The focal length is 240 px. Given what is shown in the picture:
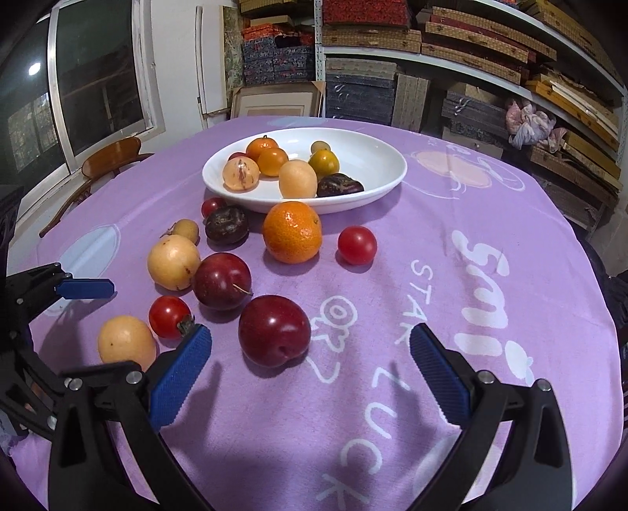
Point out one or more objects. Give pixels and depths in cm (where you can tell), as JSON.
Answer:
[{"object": "dark red plum", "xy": [275, 330], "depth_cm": 11.8}, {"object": "wooden chair", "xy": [110, 157]}, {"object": "white oval bowl", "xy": [393, 185], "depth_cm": 22.0}, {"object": "mandarin", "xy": [293, 232], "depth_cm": 16.9}]

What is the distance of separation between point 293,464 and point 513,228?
0.352 m

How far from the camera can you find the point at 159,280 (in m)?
0.161

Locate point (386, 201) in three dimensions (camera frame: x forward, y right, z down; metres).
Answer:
(0.268, 0.088, -0.067)

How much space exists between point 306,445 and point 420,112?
4.600 feet

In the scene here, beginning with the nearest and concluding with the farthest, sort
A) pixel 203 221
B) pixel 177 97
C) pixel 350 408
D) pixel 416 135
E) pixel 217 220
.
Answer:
pixel 350 408 → pixel 217 220 → pixel 203 221 → pixel 416 135 → pixel 177 97

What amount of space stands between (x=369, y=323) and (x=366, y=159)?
258mm

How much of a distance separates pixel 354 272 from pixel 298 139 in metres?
0.284

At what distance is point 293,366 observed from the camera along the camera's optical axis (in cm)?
13.7

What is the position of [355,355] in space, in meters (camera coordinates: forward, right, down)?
(0.140, 0.028, 0.060)

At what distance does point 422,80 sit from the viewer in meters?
0.887

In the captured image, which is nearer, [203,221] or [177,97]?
[203,221]

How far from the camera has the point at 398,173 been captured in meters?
0.251

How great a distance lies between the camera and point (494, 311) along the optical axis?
154 millimetres

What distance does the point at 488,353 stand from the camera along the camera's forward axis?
13.0cm

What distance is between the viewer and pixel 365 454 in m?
0.095

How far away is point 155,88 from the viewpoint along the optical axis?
90.2 centimetres

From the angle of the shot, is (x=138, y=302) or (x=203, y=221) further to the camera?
(x=203, y=221)
